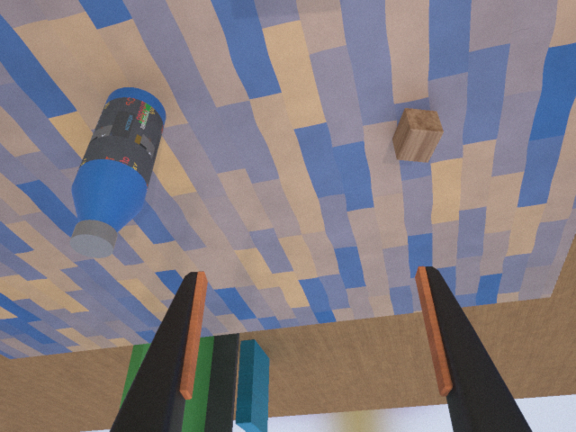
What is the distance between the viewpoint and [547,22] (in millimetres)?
357

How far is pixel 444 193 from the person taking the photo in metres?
0.514

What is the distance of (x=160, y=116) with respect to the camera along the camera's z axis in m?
0.410

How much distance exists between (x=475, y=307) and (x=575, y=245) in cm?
70.2

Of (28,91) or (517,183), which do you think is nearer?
(28,91)

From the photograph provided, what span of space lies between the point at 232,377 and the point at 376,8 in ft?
7.114

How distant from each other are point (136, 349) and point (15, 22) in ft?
5.198

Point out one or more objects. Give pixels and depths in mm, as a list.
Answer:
- bottle (116, 169): 342 mm
- block (417, 135): 404 mm

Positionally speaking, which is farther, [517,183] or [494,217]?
[494,217]

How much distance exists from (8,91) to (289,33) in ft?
0.849

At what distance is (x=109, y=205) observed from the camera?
332mm

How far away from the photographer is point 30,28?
1.180ft

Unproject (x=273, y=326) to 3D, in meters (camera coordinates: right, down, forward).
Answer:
(-0.026, 0.192, 0.783)

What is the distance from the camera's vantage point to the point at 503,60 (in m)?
0.383

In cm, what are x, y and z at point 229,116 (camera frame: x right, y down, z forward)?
(-5.5, -9.5, 42.8)

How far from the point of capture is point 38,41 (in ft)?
1.209

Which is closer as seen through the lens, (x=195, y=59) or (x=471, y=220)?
(x=195, y=59)

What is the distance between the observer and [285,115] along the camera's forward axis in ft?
1.403
